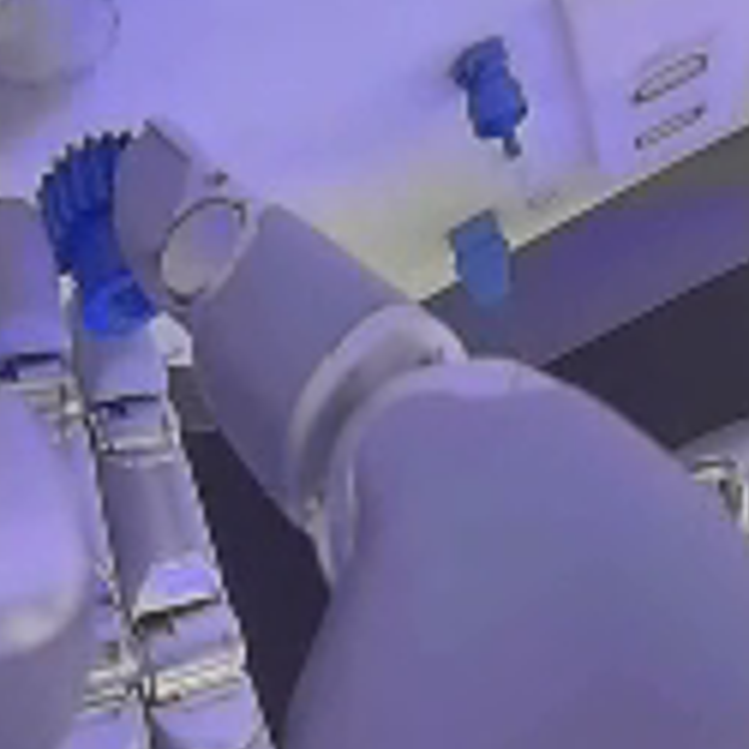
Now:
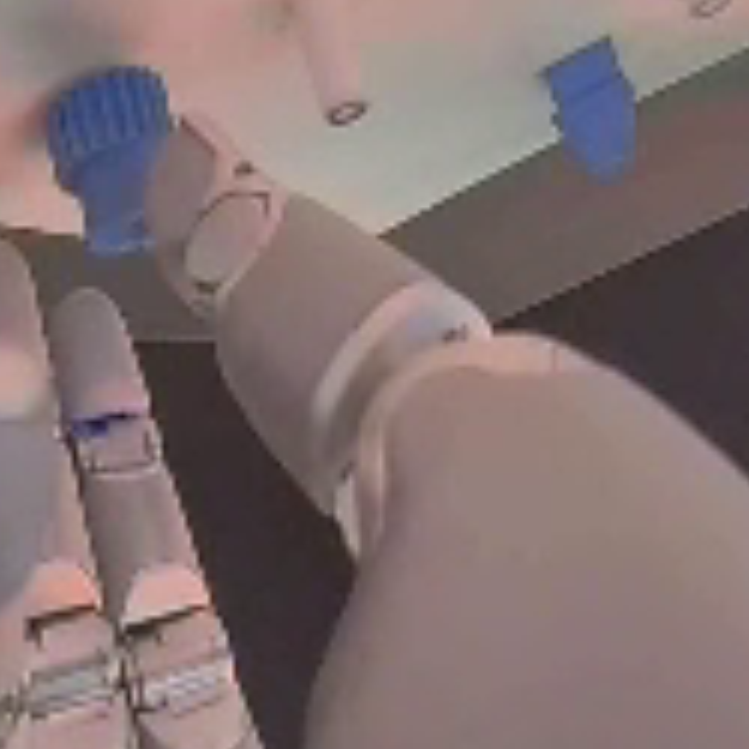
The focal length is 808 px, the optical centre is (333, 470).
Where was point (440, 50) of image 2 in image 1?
[365, 236]
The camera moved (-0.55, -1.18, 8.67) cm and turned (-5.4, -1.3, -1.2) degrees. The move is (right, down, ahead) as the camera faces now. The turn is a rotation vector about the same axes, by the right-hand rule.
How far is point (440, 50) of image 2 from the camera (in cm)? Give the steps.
Same point in image 1: (365, 236)
Lens distortion: too large to triangulate
Depth by eye ~ 16.9 cm
